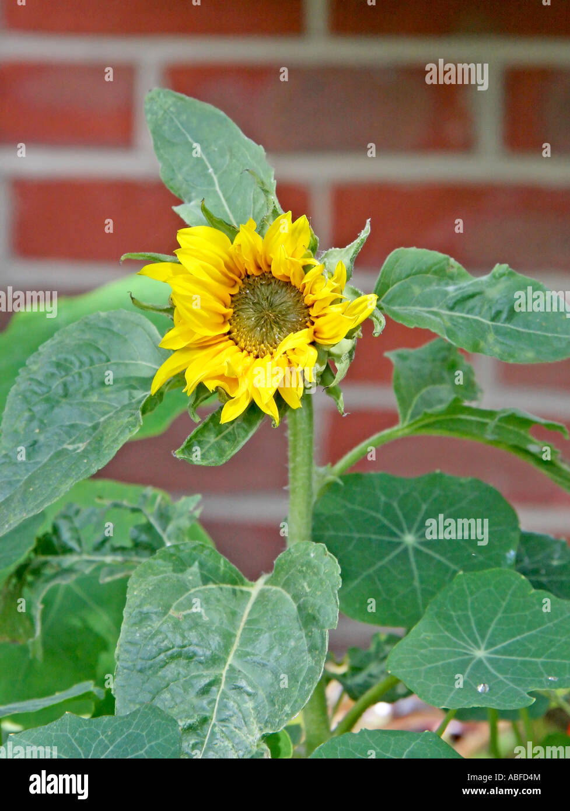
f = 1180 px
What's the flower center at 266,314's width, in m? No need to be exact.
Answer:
0.04 m
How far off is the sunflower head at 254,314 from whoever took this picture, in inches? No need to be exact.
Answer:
20 in
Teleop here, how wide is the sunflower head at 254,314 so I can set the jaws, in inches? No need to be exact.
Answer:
4 in
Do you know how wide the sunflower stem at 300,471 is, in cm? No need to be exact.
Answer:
1 cm
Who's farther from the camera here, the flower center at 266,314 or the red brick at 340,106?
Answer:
the red brick
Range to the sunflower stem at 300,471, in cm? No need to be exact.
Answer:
52 cm
